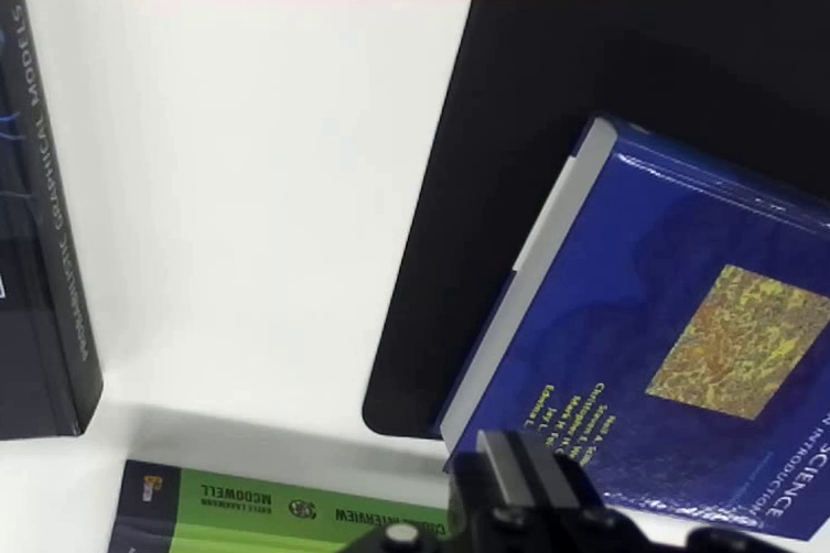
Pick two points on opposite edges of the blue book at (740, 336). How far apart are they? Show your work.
True size ≈ 18.6 cm
Endpoints: (668, 514), (798, 194)
Size in pixels = √((798 − 668)² + (514 − 194)²) = 345 px
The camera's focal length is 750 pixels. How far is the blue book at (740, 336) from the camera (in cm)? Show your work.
Depth = focal length × true size ÷ size in pixels = 750 × 18.6 ÷ 345 = 40.4 cm
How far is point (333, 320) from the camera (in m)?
0.381
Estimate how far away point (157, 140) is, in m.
0.319
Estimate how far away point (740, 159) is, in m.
0.362
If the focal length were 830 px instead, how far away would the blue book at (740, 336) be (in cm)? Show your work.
Depth = focal length × true size ÷ size in pixels = 830 × 18.6 ÷ 345 = 44.7 cm
